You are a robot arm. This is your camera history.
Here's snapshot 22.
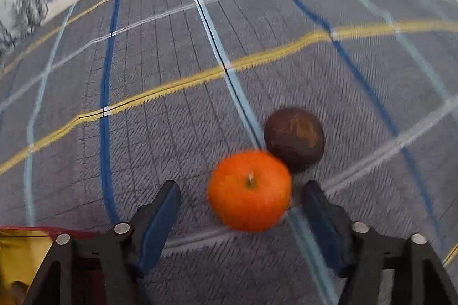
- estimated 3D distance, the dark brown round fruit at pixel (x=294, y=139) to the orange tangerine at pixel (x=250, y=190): 37mm
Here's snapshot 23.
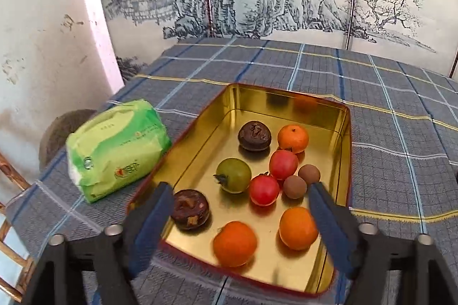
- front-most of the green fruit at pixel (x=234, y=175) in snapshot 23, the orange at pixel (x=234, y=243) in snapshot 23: the orange
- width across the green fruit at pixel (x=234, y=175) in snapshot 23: 36mm
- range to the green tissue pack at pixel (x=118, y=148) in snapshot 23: 216mm
